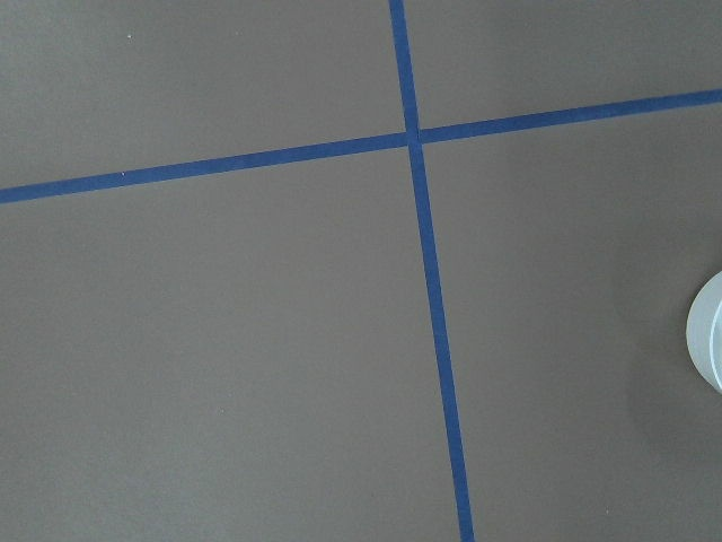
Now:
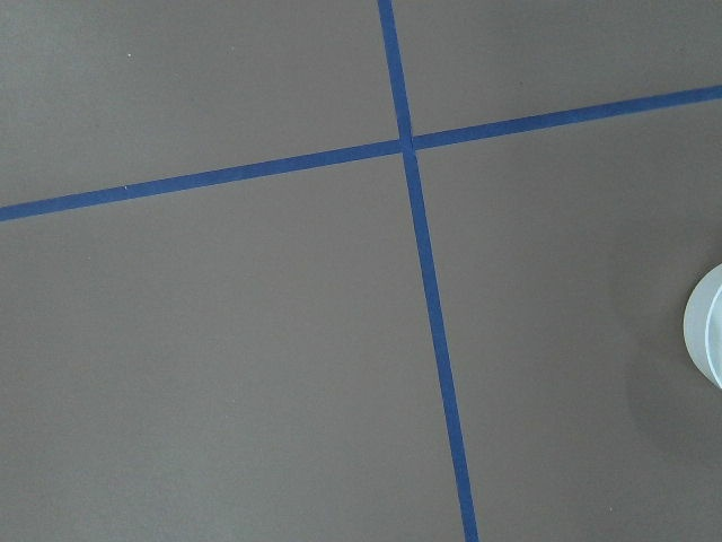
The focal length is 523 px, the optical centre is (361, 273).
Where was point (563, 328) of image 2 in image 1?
[565, 328]
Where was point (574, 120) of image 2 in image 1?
[583, 118]
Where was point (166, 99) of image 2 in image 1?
[167, 84]
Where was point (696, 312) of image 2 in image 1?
[700, 316]
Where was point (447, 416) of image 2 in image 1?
[446, 414]
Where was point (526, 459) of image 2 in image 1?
[524, 459]
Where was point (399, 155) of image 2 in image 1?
[406, 148]
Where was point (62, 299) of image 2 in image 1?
[55, 287]
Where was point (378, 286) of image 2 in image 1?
[380, 281]
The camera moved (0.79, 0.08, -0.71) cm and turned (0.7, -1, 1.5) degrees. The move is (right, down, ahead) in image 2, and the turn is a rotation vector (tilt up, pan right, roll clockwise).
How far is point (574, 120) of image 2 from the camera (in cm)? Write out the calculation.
In image 1: (583, 118)
Lens distortion: small
Without the rotation = (583, 118) rotated by (-0.7, 1, -1.5) degrees = (589, 118)
Shift in x = 589 - 574 = 15 px
Pixels from centre = 589 - 361 = 228 px
Depth = (focal length * move right - pixels from centre * move ahead) / shift = (523 * 0.79 - 228 * (-0.71)) / 15 = (413.17 - (-161.88)) / 15 = 575.05 / 15 = 38.3 cm
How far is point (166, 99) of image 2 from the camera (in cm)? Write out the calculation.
In image 1: (167, 84)
Lens distortion: small
Without the rotation = (167, 84) rotated by (-0.7, 1, -1.5) degrees = (173, 97)
Shift in x = 173 - 166 = 7 px, too small to triangulate
Depth by eye ≈ 37.7 cm
